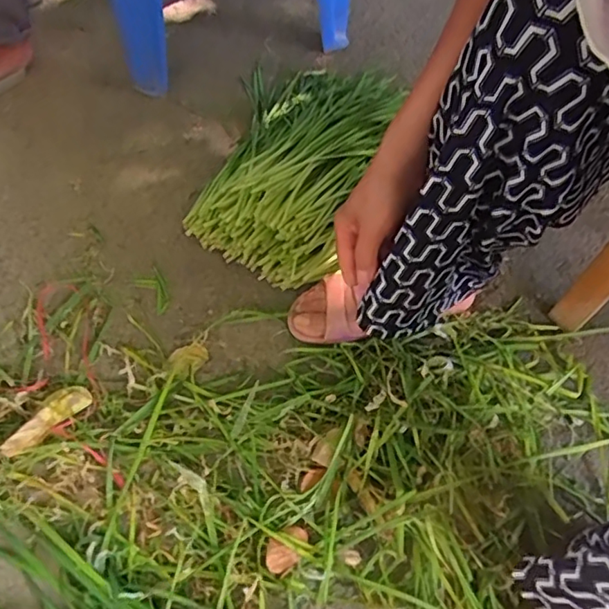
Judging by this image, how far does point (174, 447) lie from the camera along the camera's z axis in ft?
1.812

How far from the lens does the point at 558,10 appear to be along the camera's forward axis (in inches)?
12.09

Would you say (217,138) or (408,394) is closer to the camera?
(408,394)

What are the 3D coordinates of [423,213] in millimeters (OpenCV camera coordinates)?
(93, -71, 430)

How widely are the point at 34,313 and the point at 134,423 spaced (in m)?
0.193

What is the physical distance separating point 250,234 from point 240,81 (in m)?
0.413

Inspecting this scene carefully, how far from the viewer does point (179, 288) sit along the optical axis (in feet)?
2.214

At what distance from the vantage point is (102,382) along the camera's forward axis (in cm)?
59.1

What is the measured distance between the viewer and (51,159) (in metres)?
0.810

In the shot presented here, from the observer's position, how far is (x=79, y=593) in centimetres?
47.1

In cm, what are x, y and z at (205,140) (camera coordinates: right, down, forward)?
(-15.3, -25.2, 85.0)

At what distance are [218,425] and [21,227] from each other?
1.312 feet

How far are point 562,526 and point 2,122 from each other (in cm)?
92.1

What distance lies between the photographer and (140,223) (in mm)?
737

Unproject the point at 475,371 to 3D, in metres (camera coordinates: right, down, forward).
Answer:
(0.185, 0.072, 0.597)

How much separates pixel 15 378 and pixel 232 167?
0.384 m

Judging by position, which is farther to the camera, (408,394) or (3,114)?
(3,114)

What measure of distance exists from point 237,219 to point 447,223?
0.306m

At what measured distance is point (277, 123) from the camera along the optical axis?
80.3cm

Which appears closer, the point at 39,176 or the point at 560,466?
the point at 560,466

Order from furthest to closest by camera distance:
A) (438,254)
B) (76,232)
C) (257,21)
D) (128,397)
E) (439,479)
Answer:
(257,21) → (76,232) → (128,397) → (439,479) → (438,254)

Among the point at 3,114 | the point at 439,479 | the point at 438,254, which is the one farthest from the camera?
the point at 3,114

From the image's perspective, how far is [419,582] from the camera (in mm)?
496
